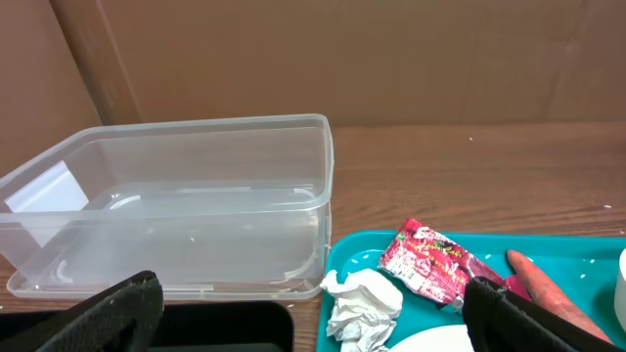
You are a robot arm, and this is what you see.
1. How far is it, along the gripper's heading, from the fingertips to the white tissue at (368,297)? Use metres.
Approx. 0.109 metres.
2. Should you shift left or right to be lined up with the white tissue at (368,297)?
Right.
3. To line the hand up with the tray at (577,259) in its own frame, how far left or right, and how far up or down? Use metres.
0.254 metres right, 0.132 metres down.
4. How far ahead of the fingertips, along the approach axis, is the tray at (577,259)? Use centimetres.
Approx. 16.6 centimetres.
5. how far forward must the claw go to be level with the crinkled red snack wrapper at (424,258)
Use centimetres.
Approx. 15.8 centimetres.
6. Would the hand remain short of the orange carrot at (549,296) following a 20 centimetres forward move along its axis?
No.
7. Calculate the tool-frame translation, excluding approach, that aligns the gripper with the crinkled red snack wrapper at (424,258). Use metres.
0.103 metres right, 0.124 metres down.
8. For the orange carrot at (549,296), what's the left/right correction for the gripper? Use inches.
7.3 inches right.
